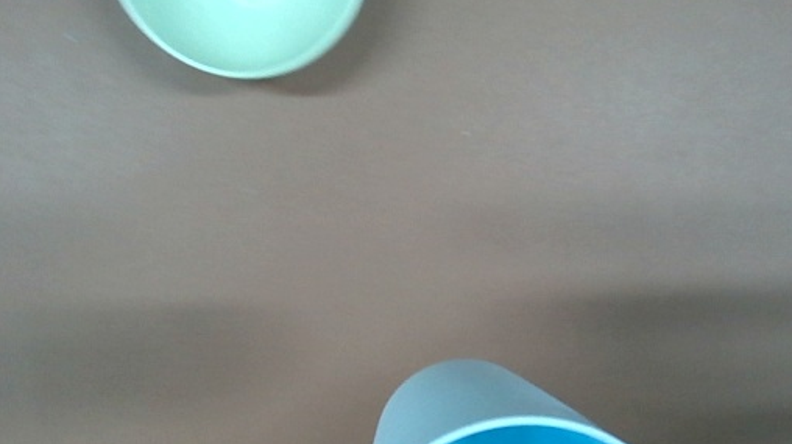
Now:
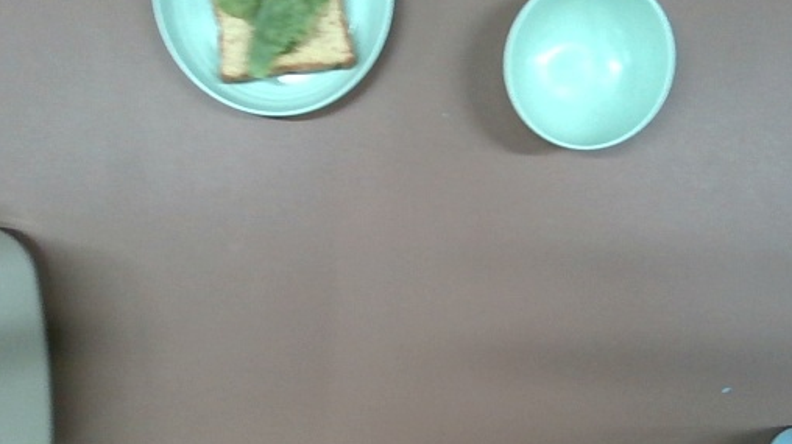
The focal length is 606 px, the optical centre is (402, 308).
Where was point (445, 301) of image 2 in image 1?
[115, 312]
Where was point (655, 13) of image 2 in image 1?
out of view
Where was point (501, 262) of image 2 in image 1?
[189, 252]
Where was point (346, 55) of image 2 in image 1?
out of view
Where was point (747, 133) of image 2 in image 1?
[521, 53]
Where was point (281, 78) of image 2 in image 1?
out of view
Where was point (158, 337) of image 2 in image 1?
out of view
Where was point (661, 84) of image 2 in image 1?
out of view
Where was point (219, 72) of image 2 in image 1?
out of view
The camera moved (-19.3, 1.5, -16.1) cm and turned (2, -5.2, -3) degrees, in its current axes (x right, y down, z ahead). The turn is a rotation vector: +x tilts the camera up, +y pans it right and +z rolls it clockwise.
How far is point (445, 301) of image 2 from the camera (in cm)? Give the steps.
Same point in image 1: (115, 312)
Lens distortion: small
With the camera's turn undone = (115, 312) rotated by (-2, 5.2, 3) degrees = (179, 320)
Shift in x = 179 - 445 = -266 px
Pixels from centre = 179 - 402 = -223 px
Depth = (focal length × move right - pixels from centre × move ahead) / shift = (606 × (-19.3) - (-223) × (-16.1)) / (-266) = (-11695.8 - 3590.3) / (-266) = -15286.1 / (-266) = 57.5 cm
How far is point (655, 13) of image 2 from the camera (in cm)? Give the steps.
Same point in image 1: out of view, so can't triangulate
Depth by eye ≈ 47.4 cm
